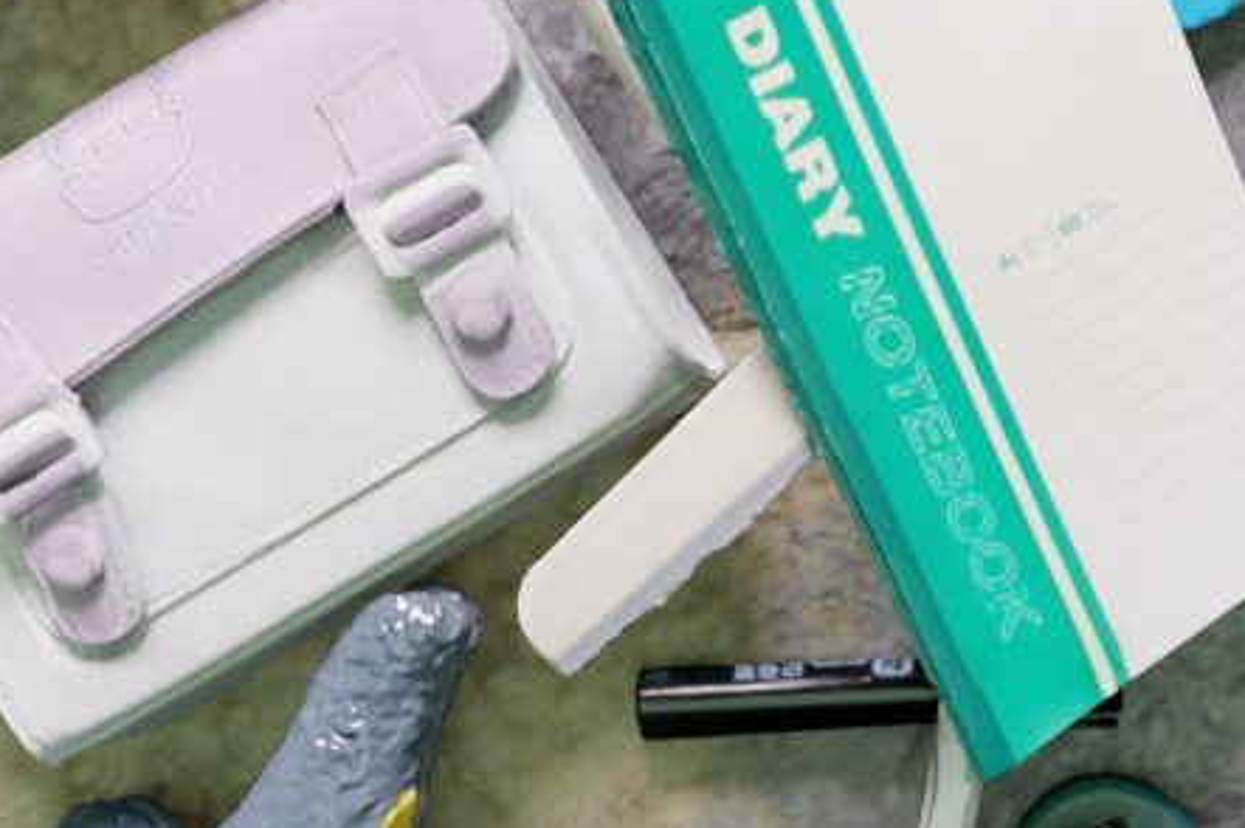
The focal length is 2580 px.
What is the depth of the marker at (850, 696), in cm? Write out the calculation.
Edges: (636, 708), (1126, 693)
Physical size across the view: about 13.3 cm
Size in the image = sqrt((1126 - 636)^2 + (708 - 693)^2) = 490 px
Distance = focal length * physical size / size in the image = 2580 * 13.3 / 490 = 70.0 cm
